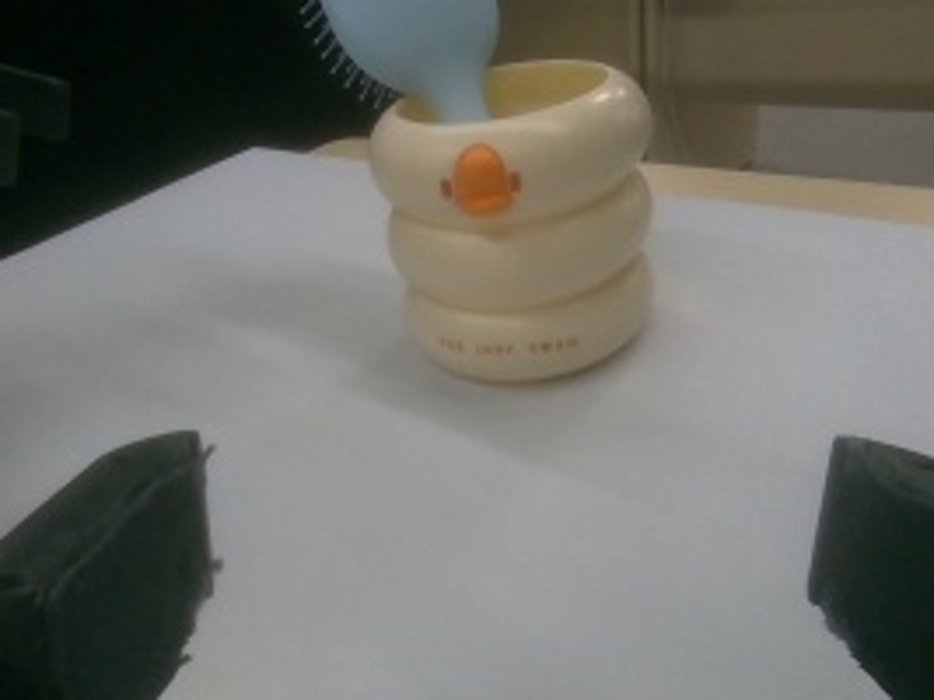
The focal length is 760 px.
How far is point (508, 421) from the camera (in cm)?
28.2
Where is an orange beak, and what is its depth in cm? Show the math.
Position in the image: (480, 176)
Edges: (458, 159), (505, 206)
Size in pixels = √((505 - 458)² + (206 - 159)²) = 66 px
True size ≈ 2.1 cm
Depth = focal length × true size / size in pixels = 760 × 2.1 / 66 = 24.2 cm
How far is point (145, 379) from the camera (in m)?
0.355
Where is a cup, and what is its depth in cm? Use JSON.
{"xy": [522, 218], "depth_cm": 25.2}
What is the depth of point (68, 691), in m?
0.065
